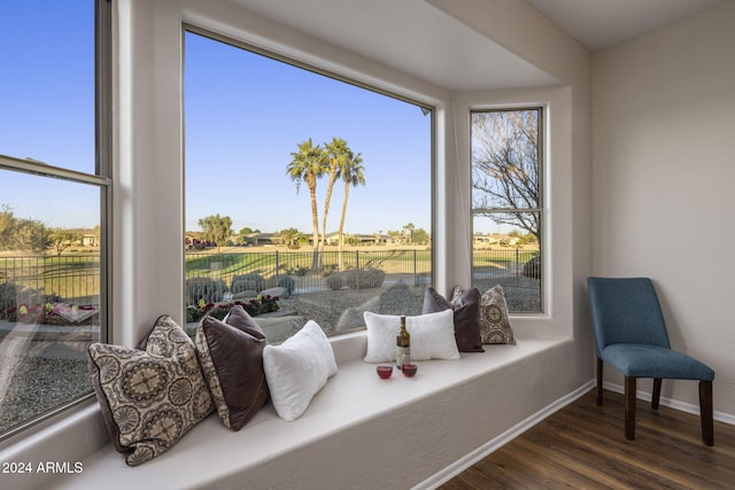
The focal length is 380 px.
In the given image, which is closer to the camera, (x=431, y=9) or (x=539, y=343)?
(x=431, y=9)

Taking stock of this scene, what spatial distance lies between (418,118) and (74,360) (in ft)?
8.38

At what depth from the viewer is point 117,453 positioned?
137 centimetres

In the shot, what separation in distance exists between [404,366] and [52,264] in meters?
1.66

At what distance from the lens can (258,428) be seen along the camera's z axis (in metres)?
1.55

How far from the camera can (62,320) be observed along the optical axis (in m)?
1.39

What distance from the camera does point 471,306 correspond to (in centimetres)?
260

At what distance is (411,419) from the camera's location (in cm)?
182

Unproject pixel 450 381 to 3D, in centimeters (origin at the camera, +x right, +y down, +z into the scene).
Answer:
(45, 75, 205)

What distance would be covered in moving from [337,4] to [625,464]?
2.87 m

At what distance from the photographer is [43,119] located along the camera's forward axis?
4.41 ft

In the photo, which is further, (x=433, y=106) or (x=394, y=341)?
(x=433, y=106)

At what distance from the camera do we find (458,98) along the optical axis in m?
3.01

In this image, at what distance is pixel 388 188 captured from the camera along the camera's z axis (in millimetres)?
2758

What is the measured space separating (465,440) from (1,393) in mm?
2008

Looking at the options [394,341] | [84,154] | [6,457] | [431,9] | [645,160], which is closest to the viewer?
[6,457]

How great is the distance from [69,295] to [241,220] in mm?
855

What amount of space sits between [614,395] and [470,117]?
97.6 inches

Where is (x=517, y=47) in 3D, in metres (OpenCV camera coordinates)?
(0.96, -1.27, 2.41)

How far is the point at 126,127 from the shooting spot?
5.21ft

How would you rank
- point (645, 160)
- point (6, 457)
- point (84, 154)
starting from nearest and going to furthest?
1. point (6, 457)
2. point (84, 154)
3. point (645, 160)

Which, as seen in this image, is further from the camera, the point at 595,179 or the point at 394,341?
the point at 595,179

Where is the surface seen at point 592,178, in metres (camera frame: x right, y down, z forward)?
(1.86, -0.55, 3.12)
